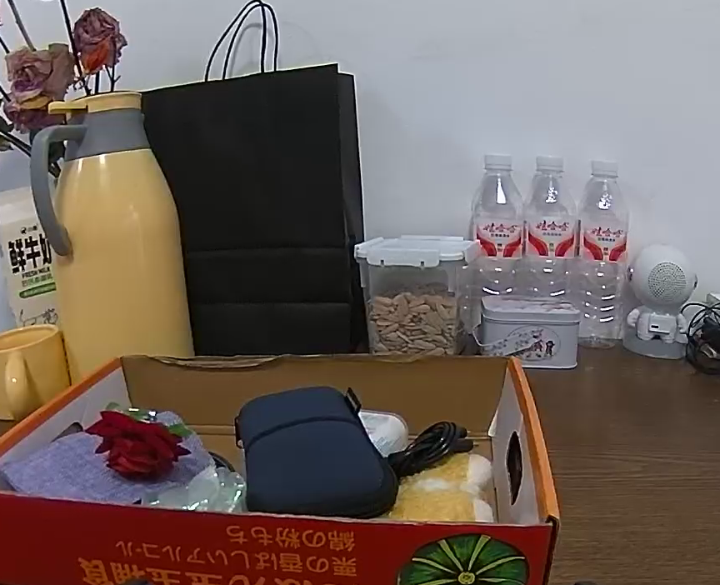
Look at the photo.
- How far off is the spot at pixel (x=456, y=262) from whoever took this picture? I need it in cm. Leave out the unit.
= 63.0
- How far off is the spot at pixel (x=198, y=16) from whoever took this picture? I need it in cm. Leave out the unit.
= 75.0
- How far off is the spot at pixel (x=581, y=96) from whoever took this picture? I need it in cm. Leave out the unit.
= 70.1
